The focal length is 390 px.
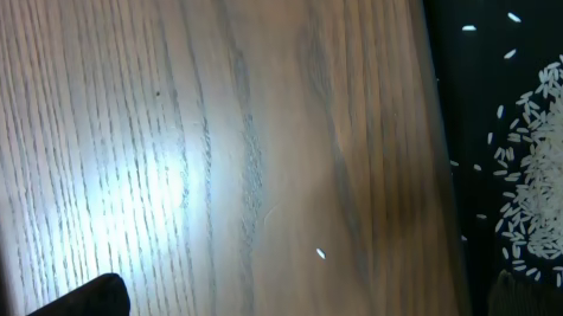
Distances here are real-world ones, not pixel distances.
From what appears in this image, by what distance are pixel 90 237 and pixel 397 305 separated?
16.9 cm

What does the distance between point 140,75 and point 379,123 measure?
0.419ft

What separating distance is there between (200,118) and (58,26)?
9.0 cm

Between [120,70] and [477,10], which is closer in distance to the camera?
[477,10]

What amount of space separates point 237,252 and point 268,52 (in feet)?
0.350

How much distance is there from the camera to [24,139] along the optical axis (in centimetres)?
21.5

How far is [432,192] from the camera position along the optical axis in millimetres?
195

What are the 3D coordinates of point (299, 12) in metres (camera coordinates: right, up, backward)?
(0.009, 0.075, -0.197)

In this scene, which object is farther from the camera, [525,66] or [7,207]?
[7,207]

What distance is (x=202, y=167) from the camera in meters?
0.207

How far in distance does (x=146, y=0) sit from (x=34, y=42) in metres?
0.064

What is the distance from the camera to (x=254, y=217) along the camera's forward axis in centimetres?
20.5

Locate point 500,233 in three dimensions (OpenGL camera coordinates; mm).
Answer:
(113, -39, -190)

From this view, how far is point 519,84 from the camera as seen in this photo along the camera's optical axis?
185 millimetres

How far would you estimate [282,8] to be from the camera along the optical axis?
7.80 inches

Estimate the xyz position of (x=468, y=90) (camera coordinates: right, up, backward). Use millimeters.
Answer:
(95, 34, -188)

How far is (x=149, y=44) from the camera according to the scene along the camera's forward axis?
206 millimetres

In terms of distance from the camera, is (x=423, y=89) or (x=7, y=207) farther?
(x=7, y=207)

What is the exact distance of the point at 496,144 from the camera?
0.188 metres

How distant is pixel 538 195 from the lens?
0.187m

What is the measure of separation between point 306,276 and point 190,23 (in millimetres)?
146
